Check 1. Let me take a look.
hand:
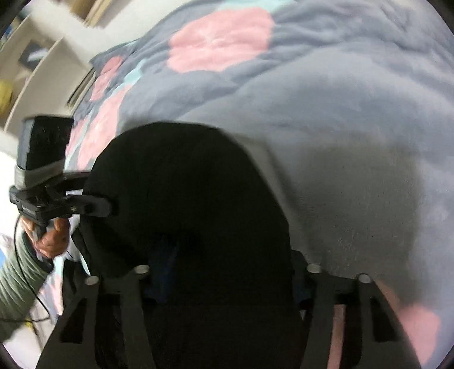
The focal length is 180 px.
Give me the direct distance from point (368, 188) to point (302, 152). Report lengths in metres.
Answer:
Close to 0.060 m.
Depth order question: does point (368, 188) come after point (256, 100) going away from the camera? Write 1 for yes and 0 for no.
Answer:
0
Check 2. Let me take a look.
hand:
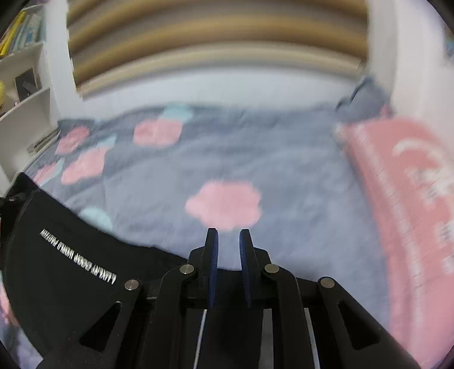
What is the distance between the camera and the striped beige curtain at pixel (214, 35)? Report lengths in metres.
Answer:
It's 0.537 m away.
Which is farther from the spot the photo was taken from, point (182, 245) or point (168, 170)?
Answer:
That would be point (168, 170).
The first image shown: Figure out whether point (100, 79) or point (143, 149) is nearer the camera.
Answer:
Point (143, 149) sits closer.
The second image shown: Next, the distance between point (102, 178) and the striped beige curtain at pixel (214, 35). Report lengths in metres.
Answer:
Roughly 0.669 m in a straight line.
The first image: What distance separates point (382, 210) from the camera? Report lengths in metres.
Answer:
Its depth is about 0.094 m.
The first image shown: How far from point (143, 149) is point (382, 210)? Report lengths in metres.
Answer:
roughly 0.193 m
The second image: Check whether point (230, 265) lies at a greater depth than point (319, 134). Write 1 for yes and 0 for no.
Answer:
0
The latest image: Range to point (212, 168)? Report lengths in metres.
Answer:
Looks like 0.506 m.
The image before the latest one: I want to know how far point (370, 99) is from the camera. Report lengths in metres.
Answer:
It's roughly 0.109 m from the lens.
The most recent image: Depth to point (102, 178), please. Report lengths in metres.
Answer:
Its depth is about 0.505 m.
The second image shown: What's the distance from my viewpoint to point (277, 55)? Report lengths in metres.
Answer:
Close to 0.568 m.
